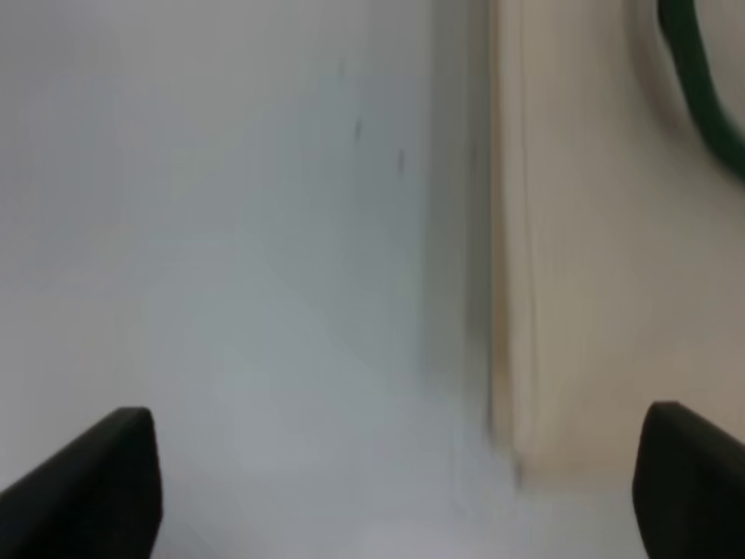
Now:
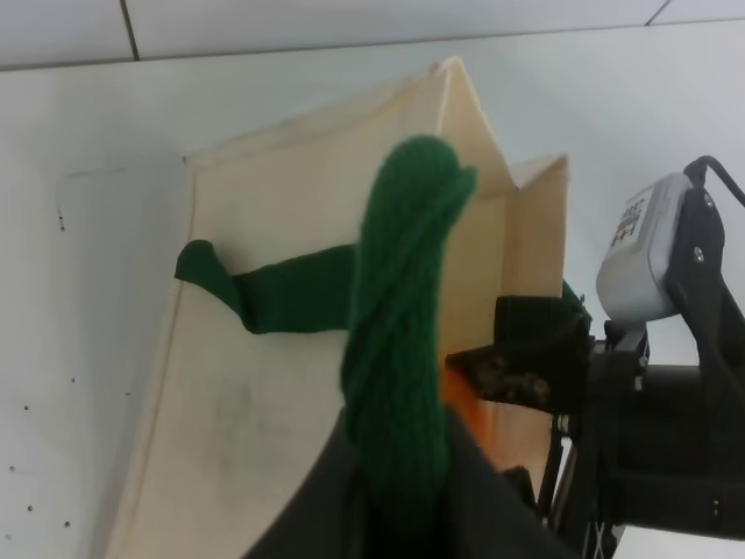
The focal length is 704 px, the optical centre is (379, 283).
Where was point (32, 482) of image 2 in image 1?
[362, 81]
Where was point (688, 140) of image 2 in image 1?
out of view
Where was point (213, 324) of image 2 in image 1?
out of view
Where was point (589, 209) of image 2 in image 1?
out of view
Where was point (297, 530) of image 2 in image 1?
on the gripper
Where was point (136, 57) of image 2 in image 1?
out of view
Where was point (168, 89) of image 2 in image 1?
out of view
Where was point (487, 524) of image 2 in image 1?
on the gripper
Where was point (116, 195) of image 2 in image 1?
out of view
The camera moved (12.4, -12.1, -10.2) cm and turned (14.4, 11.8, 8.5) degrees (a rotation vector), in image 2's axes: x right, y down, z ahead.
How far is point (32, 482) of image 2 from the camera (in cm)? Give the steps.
Same point in image 1: (362, 81)
Lens distortion: small
Corrected for the turn = (362, 81) rotated by (-14.4, -11.8, -8.5) degrees = (201, 275)
Shift in y = 275 − 482 = -207 px
Pixels from centre = 275 − 283 = -8 px
Depth = (focal length × move down − pixels from centre × move ahead) / shift = (704 × (-12.1) − (-8) × (-10.2)) / (-207) = (-8518.4 − 81.6) / (-207) = -8600 / (-207) = 41.5 cm
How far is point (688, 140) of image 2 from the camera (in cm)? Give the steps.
Same point in image 1: out of view, so can't triangulate
Depth ≈ 56.0 cm
